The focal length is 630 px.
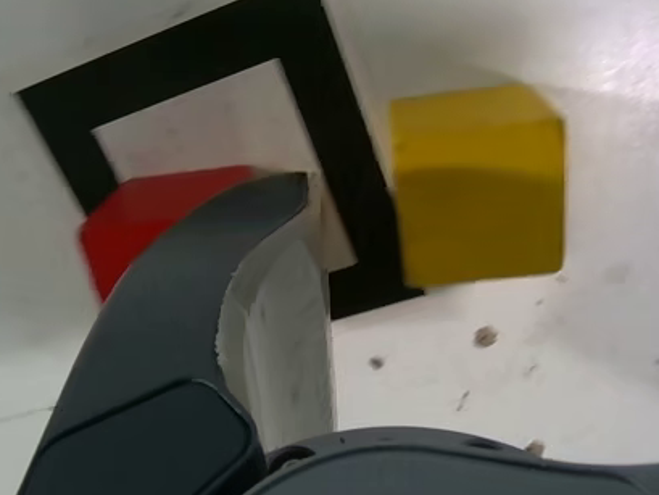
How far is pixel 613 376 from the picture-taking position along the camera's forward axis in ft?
0.720

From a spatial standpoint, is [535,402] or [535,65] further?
[535,402]

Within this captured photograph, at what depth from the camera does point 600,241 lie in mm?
198

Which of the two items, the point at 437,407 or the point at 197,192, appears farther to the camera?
the point at 437,407

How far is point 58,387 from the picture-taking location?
238mm

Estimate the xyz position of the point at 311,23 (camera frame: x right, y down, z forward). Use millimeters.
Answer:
(-5, -63, 175)

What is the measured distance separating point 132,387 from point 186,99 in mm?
129

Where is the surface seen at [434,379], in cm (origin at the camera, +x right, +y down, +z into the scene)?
(3.7, 4.7, 22.5)

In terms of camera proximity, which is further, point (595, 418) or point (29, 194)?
point (595, 418)

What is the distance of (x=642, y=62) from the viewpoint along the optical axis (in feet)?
0.570

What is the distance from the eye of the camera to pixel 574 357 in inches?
8.54

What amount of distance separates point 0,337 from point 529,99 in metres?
0.199

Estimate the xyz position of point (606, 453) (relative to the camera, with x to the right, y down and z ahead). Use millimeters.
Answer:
(103, 77, 235)

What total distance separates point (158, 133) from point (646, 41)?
142mm

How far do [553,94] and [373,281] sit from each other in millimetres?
80

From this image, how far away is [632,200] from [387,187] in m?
0.074

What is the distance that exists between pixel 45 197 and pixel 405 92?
0.120 m

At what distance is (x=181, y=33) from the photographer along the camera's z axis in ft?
0.583

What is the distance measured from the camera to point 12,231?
8.24 inches

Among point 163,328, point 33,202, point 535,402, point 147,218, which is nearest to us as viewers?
point 163,328

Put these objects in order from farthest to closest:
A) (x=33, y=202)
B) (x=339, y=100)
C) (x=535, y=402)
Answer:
(x=535, y=402) → (x=33, y=202) → (x=339, y=100)

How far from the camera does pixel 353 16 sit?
0.568ft

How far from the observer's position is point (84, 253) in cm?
16.6
